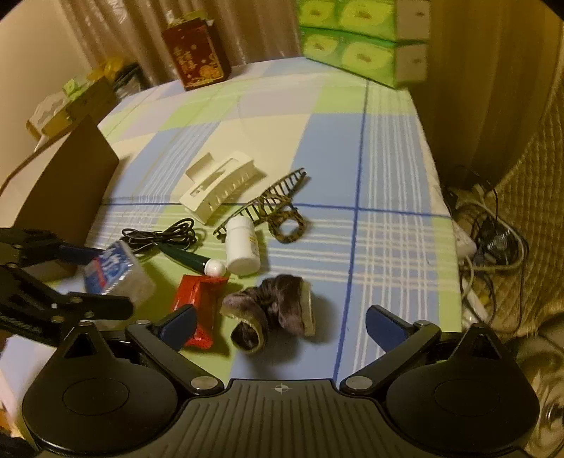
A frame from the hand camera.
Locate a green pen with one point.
(190, 259)
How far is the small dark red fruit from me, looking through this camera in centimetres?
can't see any small dark red fruit
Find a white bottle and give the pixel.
(241, 244)
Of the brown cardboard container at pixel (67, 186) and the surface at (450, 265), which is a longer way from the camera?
the brown cardboard container at pixel (67, 186)
